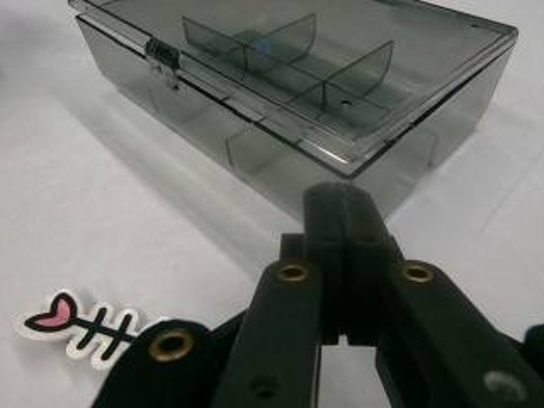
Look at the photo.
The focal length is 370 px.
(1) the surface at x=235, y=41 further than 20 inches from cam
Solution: no
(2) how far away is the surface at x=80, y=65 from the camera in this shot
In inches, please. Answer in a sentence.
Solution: The camera depth at the surface at x=80, y=65 is 10.1 inches.
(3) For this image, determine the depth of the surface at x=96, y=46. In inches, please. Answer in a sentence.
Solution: In camera coordinates, the surface at x=96, y=46 has a depth of 8.0 inches.
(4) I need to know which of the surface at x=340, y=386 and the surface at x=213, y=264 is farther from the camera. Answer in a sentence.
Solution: Looking at the surface at x=340, y=386 and the surface at x=213, y=264, the one further back is the surface at x=213, y=264.
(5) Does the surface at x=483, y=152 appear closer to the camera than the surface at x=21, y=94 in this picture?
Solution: yes
